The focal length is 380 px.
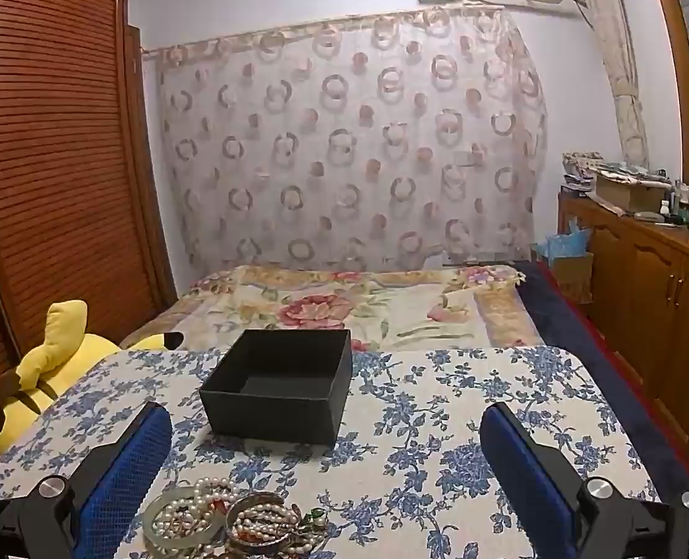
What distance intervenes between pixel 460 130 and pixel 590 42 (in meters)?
1.157

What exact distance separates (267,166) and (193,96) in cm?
68.6

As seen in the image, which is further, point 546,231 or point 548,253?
point 546,231

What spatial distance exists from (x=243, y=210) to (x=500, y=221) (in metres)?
1.555

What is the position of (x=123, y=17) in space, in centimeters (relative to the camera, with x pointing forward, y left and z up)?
(106.8, 85.8, 107.3)

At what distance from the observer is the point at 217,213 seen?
2297mm

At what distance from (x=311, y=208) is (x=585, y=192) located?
1.606 metres

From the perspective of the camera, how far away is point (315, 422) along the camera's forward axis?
32.1cm

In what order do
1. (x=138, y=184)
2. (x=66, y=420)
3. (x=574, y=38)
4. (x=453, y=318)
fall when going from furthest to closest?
1. (x=574, y=38)
2. (x=138, y=184)
3. (x=453, y=318)
4. (x=66, y=420)

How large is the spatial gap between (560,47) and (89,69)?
242.3cm

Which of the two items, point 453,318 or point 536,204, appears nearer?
point 453,318

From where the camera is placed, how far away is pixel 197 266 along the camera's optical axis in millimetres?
2426

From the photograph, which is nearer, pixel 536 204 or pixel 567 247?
pixel 567 247

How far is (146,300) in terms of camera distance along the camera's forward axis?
1363mm

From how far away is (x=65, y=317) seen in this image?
0.634 m

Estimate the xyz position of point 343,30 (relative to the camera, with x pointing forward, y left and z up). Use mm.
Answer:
(1874, -13, 1450)

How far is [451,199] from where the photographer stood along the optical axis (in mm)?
2139

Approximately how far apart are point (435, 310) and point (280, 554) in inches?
42.44

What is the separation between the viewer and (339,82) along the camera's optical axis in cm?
198.6

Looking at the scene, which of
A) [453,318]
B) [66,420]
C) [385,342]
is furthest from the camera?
[453,318]

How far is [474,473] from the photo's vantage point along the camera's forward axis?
10.93 inches

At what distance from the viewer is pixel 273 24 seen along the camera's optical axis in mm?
1901

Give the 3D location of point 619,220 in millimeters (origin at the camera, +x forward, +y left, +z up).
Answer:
(1399, -1259, 289)
